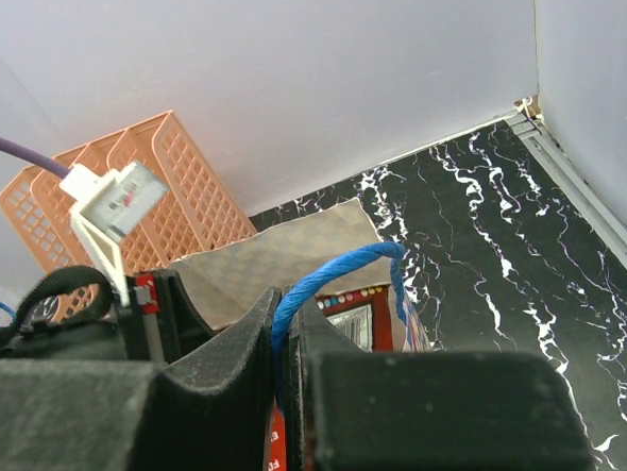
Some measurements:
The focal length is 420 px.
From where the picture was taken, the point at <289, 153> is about 76.6cm away.
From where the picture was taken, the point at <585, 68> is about 52.5cm away.
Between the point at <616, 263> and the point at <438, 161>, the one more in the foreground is the point at <616, 263>.
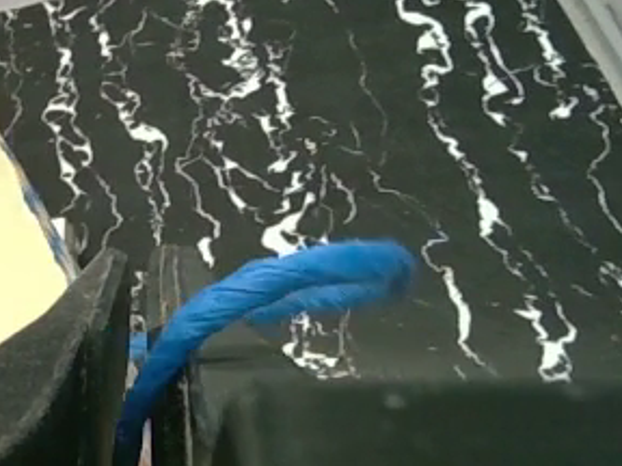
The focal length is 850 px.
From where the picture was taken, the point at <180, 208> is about 55.9cm away.
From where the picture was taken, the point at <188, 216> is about 55.5cm away.
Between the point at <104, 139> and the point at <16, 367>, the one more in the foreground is the point at <16, 367>.
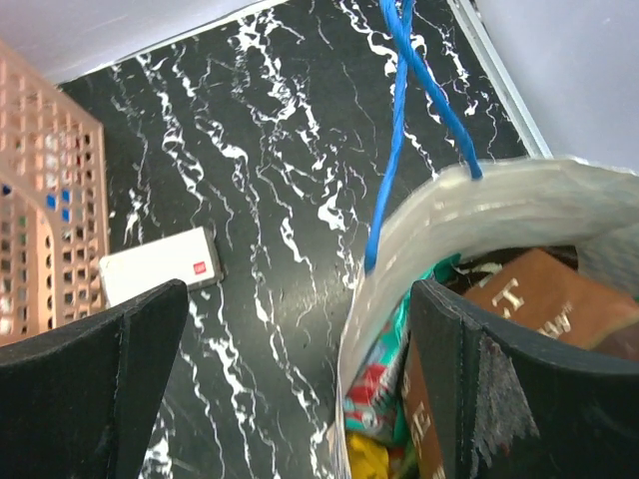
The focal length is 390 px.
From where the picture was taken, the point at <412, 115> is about 45.9cm away.
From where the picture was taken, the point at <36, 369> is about 6.4cm away.
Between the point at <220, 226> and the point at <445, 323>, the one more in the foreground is the point at <445, 323>.
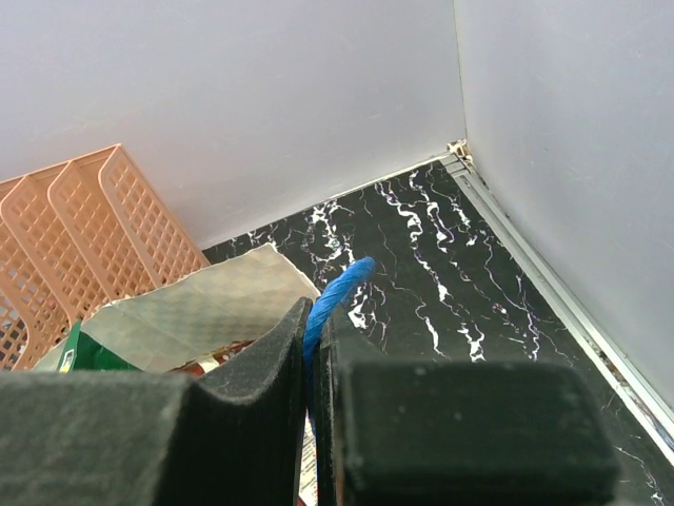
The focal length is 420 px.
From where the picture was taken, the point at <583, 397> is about 3.3cm away.
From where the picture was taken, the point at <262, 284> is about 31.7cm away.
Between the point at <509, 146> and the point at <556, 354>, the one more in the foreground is the point at <556, 354>.
